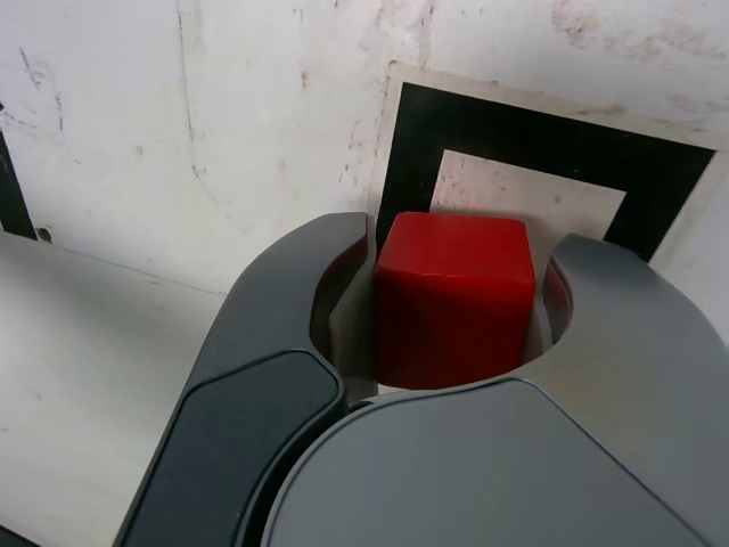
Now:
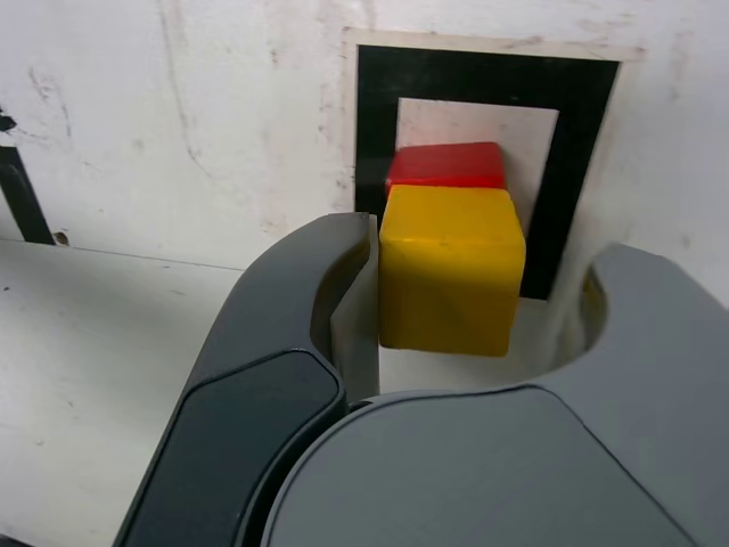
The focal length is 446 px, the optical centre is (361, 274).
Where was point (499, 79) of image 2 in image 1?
[564, 147]
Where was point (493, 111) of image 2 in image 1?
[550, 181]
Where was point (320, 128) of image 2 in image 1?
[347, 167]
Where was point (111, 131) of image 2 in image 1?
[108, 132]
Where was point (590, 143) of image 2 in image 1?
[656, 233]
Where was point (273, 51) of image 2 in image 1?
[304, 74]
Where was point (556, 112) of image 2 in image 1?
[623, 194]
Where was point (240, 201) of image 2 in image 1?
[244, 229]
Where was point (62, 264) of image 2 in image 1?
[42, 261]
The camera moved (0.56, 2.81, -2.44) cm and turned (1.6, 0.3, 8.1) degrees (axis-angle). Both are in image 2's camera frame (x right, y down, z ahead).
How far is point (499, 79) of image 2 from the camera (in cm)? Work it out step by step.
Match in image 1: (564, 147)
Lens distortion: small
Without the rotation = (564, 147) rotated by (-1.6, -0.3, -8.1) degrees = (541, 134)
Parallax in y = 134 − 79 = 55 px
Pixels from centre = 134 − 274 = -140 px
Depth = (focal length × move down − pixels from centre × move ahead) ÷ parallax = (446 × 2.81 − (-140) × (-2.44)) ÷ 55 = (1253.26 − 341.6) ÷ 55 = 911.66 ÷ 55 = 16.6 cm
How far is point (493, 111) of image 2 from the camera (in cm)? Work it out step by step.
Match in image 1: (550, 181)
Lens distortion: small
Without the rotation = (550, 181) rotated by (-1.6, -0.3, -8.1) degrees = (532, 169)
Parallax in y = 169 − 111 = 58 px
Pixels from centre = 169 − 274 = -105 px
Depth = (focal length × move down − pixels from centre × move ahead) ÷ parallax = (446 × 2.81 − (-105) × (-2.44)) ÷ 58 = (1253.26 − 256.2) ÷ 58 = 997.06 ÷ 58 = 17.2 cm
